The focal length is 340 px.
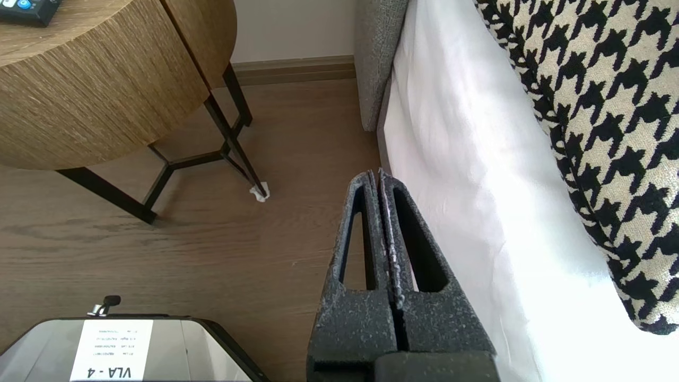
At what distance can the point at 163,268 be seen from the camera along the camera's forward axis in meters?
0.784

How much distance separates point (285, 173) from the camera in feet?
2.857

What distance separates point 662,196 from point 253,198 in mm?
774

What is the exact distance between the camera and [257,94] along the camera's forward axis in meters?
0.958

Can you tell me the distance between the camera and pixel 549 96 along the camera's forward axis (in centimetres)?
21.0

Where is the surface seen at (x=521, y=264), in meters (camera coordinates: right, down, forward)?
(0.124, 0.049, 0.232)

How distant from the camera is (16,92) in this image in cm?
28.5

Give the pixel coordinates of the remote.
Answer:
[26,10]

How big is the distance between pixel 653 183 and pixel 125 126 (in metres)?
0.446

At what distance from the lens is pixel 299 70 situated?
0.957m

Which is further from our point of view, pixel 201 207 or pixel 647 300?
pixel 201 207

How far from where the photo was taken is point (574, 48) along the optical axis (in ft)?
0.643

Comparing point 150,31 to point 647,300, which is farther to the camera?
point 150,31

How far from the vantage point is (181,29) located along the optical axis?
35.1 centimetres

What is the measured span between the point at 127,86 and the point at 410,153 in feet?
1.046

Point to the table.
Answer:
[95,100]

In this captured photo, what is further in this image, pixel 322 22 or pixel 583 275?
pixel 322 22

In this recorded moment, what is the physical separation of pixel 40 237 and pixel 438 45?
3.184 feet

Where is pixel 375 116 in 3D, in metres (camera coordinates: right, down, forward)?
(0.077, -0.163, 0.735)
